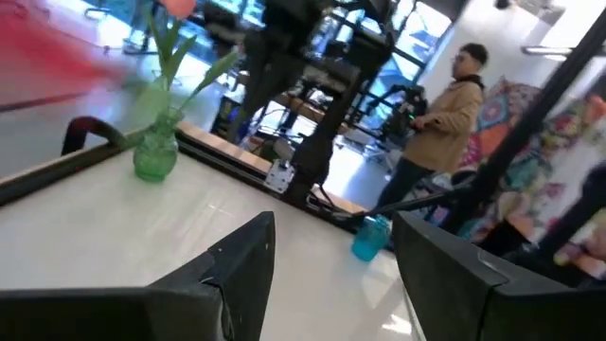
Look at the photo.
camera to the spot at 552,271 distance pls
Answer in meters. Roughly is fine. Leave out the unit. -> 0.77
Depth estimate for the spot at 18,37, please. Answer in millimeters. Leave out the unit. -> 2820
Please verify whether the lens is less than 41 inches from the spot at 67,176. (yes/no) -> Yes
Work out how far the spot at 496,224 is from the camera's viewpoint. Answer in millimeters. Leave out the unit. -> 2562
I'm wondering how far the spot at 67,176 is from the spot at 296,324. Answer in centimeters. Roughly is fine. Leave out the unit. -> 42
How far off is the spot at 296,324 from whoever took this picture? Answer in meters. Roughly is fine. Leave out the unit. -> 0.44
